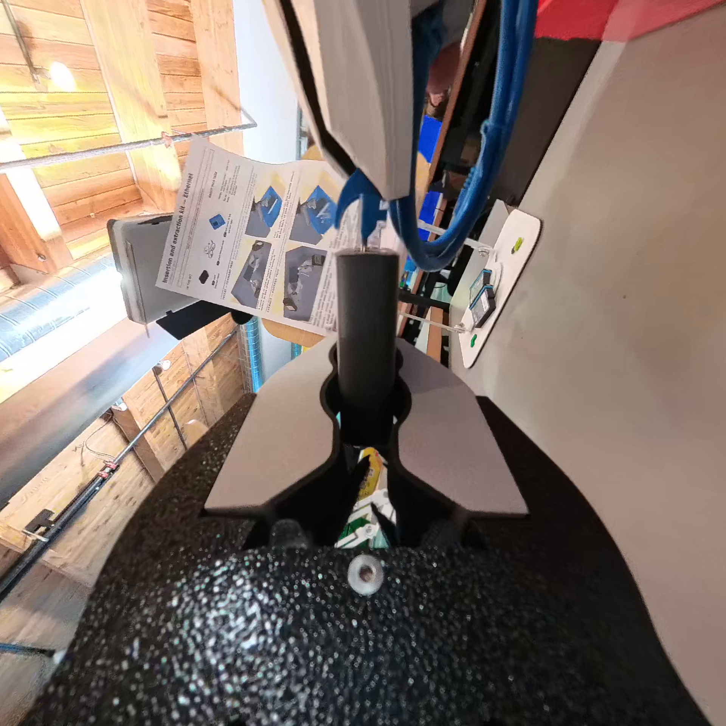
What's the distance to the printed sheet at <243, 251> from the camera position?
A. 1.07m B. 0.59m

B. 0.59m

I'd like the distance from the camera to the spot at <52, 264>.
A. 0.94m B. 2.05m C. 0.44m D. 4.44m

B. 2.05m

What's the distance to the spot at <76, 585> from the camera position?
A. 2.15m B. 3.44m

B. 3.44m

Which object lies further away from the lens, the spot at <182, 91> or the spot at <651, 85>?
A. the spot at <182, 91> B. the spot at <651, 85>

A. the spot at <182, 91>

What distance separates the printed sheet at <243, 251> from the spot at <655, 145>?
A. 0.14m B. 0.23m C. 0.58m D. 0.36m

C. 0.58m

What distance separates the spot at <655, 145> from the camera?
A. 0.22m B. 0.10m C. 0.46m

A. 0.22m

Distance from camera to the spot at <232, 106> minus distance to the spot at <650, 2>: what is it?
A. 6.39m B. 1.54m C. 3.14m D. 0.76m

C. 3.14m

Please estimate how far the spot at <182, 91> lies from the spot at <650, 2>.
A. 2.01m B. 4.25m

B. 4.25m

